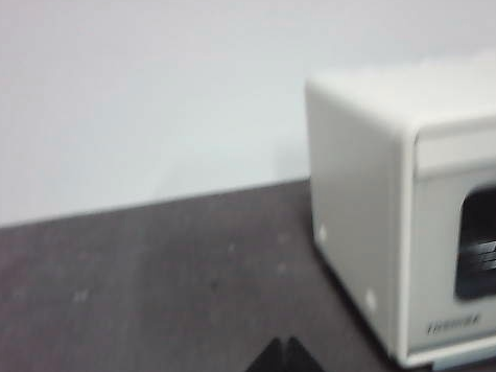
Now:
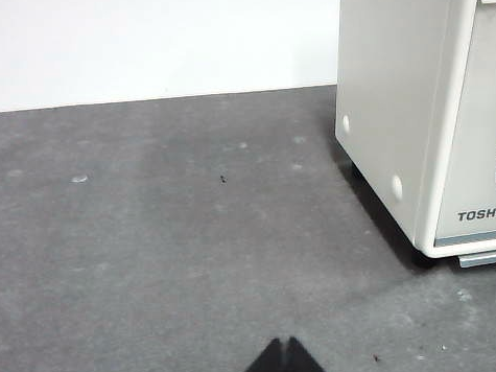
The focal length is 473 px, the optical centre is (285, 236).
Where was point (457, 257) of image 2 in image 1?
[430, 363]
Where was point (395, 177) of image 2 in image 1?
[369, 290]
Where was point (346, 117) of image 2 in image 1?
[323, 228]
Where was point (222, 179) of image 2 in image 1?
[214, 286]
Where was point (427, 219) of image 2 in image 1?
[398, 336]
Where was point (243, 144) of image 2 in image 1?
[232, 247]
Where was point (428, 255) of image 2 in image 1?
[403, 366]
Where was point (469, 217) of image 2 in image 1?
[436, 330]
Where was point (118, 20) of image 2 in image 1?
[112, 138]
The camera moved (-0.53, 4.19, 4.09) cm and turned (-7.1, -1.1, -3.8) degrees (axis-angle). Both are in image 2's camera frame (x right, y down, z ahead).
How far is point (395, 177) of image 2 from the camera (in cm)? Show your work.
Same point in image 1: (369, 290)
Lens distortion: small
With the camera's turn undone = (369, 290) rotated by (7.1, 1.1, 3.8) degrees = (376, 237)
Shift in y = 237 − 177 = 60 px
Pixels from centre = 237 − 236 = 1 px
Depth = (focal length × move down − pixels from centre × move ahead) / shift = (473 × 4.19 − 1 × 4.09) / 60 = (1981.87 − 4.09) / 60 = 1977.78 / 60 = 33.0 cm
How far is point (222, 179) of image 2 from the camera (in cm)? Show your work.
Same point in image 1: (214, 286)
Lens distortion: small
With the camera's turn undone = (214, 286) rotated by (7.1, 1.1, 3.8) degrees = (222, 223)
Shift in y = 223 − 179 = 44 px
Pixels from centre = 223 − 236 = -13 px
Depth = (focal length × move down − pixels from centre × move ahead) / shift = (473 × 4.19 − (-13) × 4.09) / 44 = (1981.87 − (-53.17)) / 44 = 2035.04 / 44 = 46.3 cm
